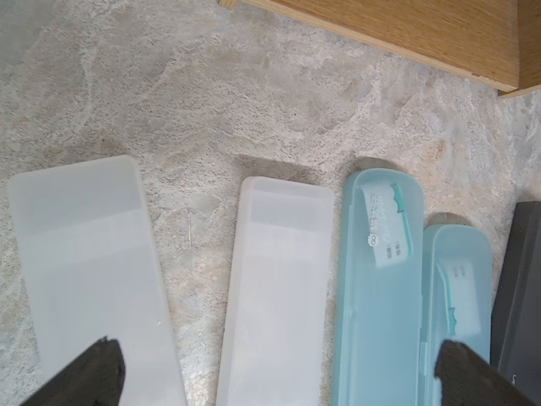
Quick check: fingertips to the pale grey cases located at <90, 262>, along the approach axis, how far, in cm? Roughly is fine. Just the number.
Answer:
9
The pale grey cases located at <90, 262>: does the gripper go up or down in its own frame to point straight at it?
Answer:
down
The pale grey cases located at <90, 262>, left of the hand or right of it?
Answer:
left
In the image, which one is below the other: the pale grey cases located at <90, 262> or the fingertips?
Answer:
the fingertips
